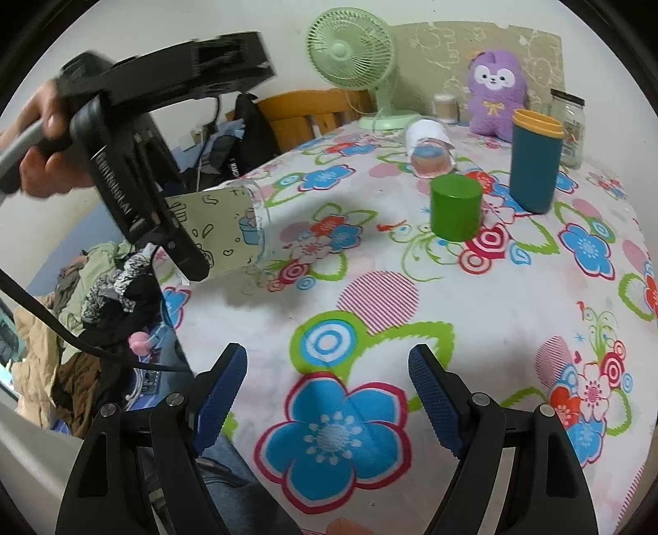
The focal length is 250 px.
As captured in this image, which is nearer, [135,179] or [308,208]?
[135,179]

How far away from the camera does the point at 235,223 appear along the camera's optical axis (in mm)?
167

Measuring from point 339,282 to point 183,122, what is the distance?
149.2 cm

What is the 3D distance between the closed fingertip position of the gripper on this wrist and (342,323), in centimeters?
5.3

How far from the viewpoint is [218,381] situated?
0.275ft

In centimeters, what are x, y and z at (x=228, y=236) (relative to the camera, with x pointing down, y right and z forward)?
(-3.1, -7.0, 16.6)

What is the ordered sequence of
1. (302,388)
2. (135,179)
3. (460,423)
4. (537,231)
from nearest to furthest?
(460,423), (135,179), (302,388), (537,231)

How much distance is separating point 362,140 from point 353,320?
1.465ft

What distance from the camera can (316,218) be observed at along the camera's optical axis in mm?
289

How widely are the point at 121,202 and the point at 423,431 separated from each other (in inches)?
7.69

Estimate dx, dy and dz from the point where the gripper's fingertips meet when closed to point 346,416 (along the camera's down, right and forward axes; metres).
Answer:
(0.043, 0.010, 0.004)

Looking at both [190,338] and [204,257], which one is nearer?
[204,257]

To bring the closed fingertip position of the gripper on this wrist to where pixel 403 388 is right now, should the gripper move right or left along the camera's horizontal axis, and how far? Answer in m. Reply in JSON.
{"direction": "right", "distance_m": 0.044}

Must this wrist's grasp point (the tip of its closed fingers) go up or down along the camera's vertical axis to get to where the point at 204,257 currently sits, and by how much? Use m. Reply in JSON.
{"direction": "up", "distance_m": 0.052}

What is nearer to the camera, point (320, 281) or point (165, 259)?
point (320, 281)

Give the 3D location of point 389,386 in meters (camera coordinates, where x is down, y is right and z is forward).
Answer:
(0.063, 0.037, 0.140)

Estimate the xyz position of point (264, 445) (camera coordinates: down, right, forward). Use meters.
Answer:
(0.101, -0.039, 0.129)

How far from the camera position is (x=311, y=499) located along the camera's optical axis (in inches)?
3.96

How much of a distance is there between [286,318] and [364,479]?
0.432 feet

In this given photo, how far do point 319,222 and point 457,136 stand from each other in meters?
0.382

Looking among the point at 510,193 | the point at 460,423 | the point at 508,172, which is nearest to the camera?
the point at 460,423

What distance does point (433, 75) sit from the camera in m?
0.442

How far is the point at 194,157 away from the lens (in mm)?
1160

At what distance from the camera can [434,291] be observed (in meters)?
0.179

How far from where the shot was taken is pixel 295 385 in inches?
6.12

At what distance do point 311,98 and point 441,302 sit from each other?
87.5 cm

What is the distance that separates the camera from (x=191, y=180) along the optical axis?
1.061 meters
